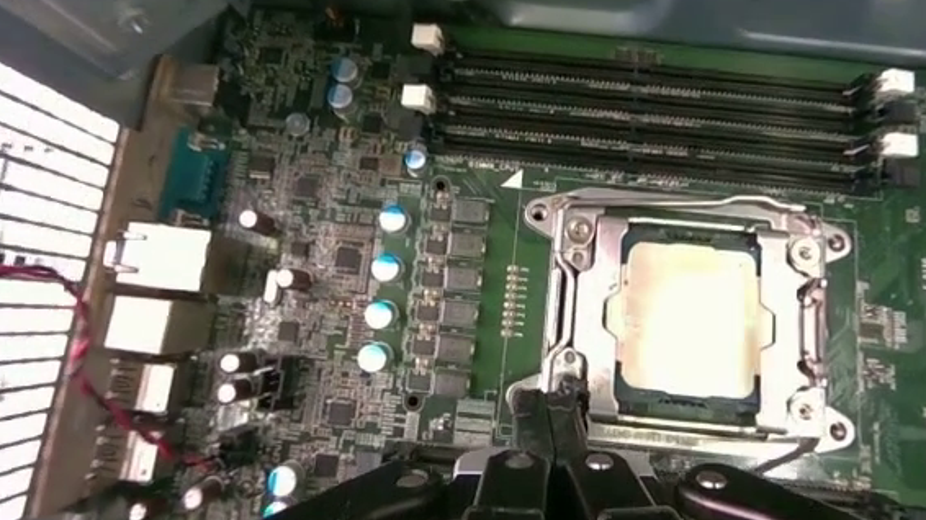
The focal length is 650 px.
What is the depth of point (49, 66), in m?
0.148
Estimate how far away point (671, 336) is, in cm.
19.2
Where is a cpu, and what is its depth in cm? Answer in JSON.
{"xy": [689, 319], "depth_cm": 19.3}
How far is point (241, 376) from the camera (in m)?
0.190
